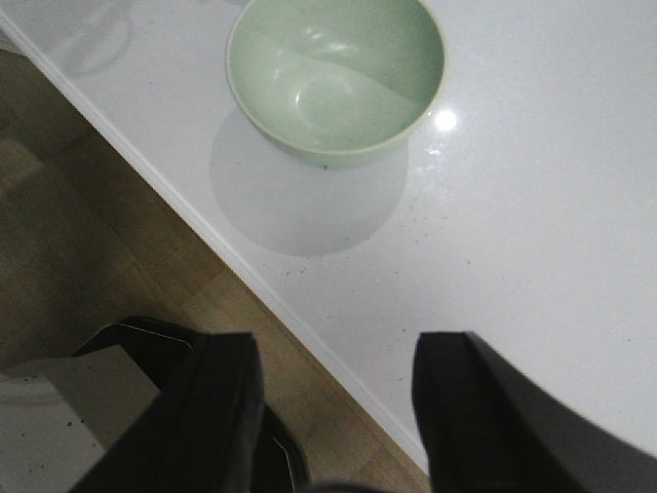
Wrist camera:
the spot at (407,116) z-depth ... 33 centimeters
est. distance the spot at (230,309) to the spot at (302,305) ... 91 centimeters
the spot at (230,309) minus the spot at (302,305) depth ... 88 centimeters
the spot at (30,243) or the spot at (445,255) farther away ... the spot at (30,243)
camera depth of the spot at (422,290) ... 33 centimeters
the spot at (34,28) depth (from camera) ... 39 centimeters
